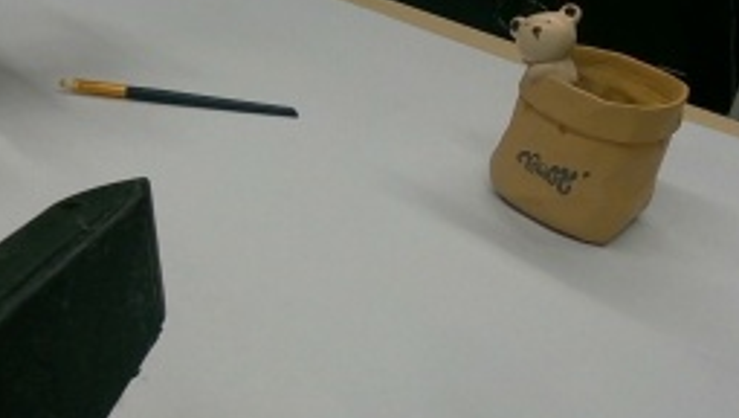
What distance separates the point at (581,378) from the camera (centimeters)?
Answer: Looking through the camera, the point at (581,378) is about 23.8 centimeters away.
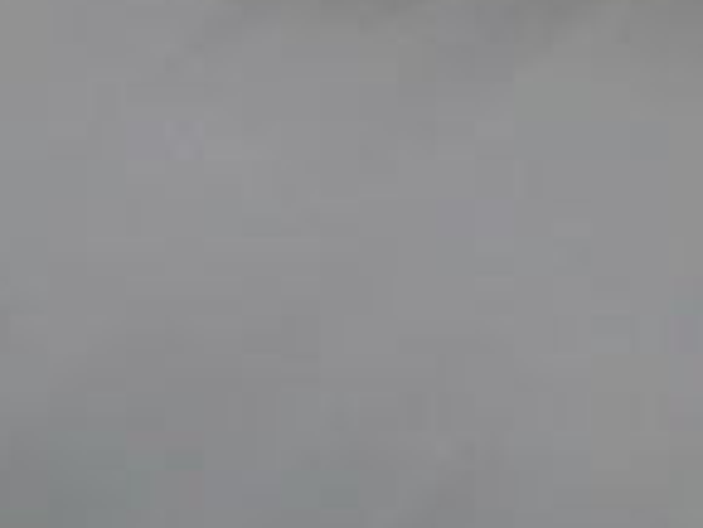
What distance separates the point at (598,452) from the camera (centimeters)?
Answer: Looking through the camera, the point at (598,452) is about 20.5 centimeters away.
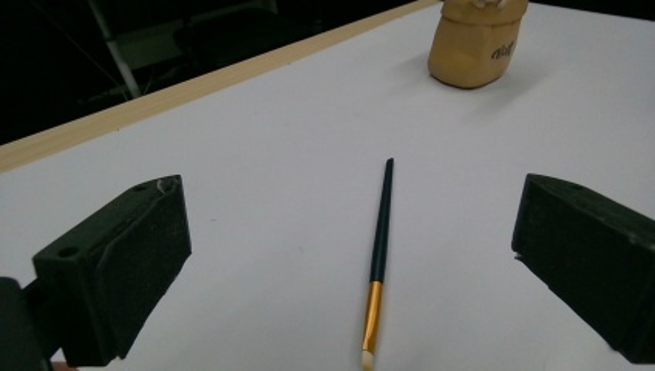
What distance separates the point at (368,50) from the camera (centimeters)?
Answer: Looking through the camera, the point at (368,50) is about 41.6 centimeters away.
